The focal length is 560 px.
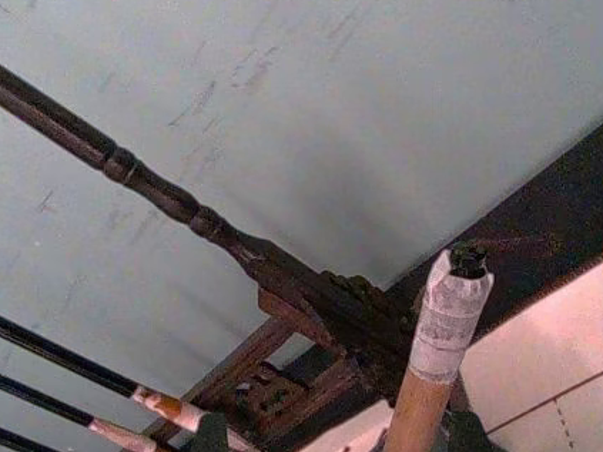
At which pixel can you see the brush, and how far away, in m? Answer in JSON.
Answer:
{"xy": [424, 402], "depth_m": 0.154}

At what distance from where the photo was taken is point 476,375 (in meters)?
0.287

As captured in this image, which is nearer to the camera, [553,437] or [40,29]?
[553,437]

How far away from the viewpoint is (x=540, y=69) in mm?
309

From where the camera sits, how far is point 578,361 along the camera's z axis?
0.800 ft

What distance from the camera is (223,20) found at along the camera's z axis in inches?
11.78

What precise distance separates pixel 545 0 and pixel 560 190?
0.334ft

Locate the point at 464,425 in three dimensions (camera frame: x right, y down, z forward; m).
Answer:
(0.046, 0.056, 0.155)

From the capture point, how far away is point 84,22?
30.2 centimetres

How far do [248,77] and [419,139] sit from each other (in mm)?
107

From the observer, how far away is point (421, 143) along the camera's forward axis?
13.35 inches

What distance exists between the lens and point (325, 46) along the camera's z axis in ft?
1.004

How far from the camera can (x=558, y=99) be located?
1.044 ft

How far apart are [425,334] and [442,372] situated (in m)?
0.013

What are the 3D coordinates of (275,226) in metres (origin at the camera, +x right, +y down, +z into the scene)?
(-0.017, 0.000, 0.380)

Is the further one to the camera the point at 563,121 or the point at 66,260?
the point at 66,260

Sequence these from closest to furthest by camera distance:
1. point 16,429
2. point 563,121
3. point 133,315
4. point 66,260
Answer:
1. point 563,121
2. point 66,260
3. point 133,315
4. point 16,429

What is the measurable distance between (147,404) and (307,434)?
138mm
